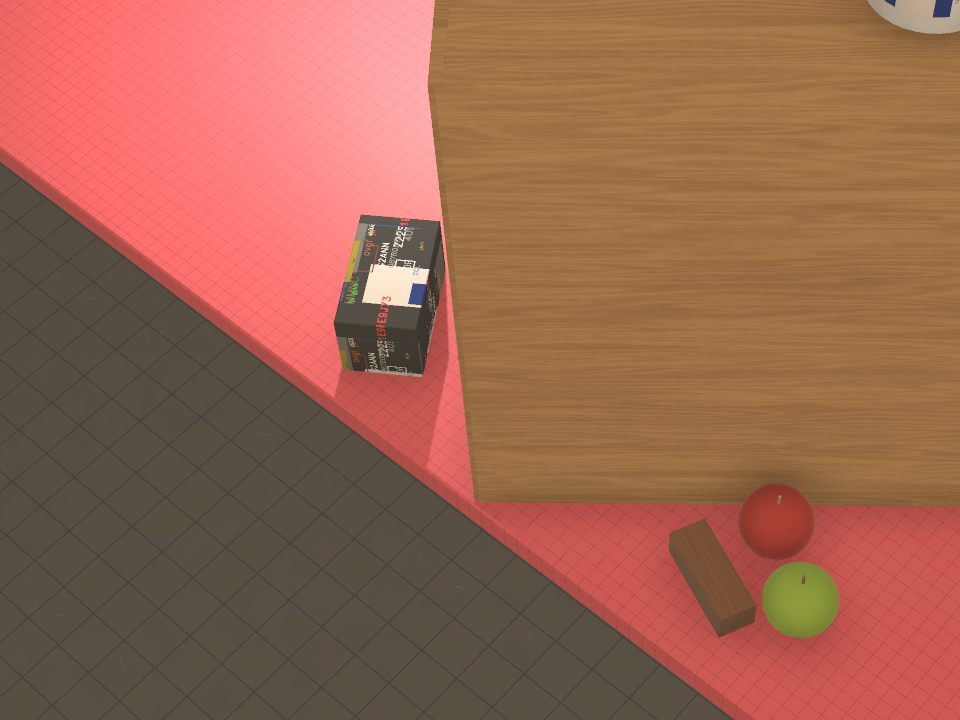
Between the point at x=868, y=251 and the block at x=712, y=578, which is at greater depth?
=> the block at x=712, y=578
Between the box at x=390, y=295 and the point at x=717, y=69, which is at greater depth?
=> the box at x=390, y=295
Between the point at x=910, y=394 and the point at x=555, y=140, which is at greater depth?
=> the point at x=910, y=394
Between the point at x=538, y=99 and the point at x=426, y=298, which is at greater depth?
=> the point at x=426, y=298
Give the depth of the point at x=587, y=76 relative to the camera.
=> 1.19 m
